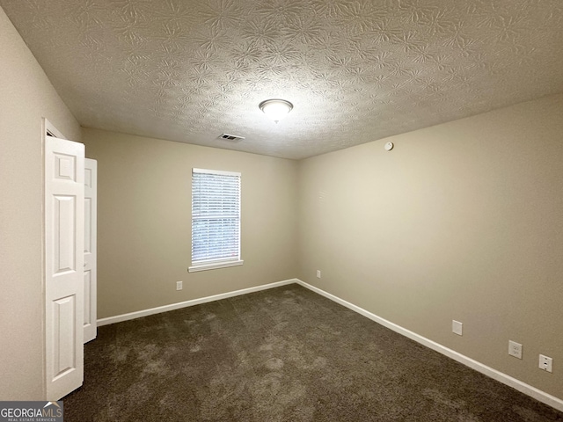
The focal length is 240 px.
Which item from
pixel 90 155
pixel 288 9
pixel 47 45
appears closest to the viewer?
pixel 288 9

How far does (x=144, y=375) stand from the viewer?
2105 millimetres

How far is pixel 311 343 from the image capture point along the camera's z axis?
2662mm

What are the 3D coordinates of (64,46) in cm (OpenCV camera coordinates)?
(-125, -95, 136)

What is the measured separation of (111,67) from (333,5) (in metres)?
1.45

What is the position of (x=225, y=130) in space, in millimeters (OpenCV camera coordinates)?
(-683, -984, 2881)

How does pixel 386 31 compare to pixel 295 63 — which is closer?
pixel 386 31

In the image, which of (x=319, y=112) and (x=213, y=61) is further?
(x=319, y=112)

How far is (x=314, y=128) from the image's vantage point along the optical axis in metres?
2.79

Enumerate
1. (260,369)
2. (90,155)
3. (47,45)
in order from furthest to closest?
(90,155) → (260,369) → (47,45)

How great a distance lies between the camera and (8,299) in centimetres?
119

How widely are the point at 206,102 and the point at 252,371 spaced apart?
2489mm

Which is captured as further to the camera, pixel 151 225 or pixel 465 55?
pixel 151 225

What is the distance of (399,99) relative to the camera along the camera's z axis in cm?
200

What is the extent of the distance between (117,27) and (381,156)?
2932 mm

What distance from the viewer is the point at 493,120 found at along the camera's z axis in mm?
2168

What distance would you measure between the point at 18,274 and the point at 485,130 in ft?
12.0

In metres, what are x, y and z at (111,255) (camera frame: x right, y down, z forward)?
(-2.20, 0.57, 3.04)

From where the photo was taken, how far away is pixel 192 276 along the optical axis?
3629mm

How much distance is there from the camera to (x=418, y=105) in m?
2.12

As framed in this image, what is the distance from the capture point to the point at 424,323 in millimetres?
2697

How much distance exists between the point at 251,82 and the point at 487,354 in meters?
3.18

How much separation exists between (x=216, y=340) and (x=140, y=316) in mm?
1308
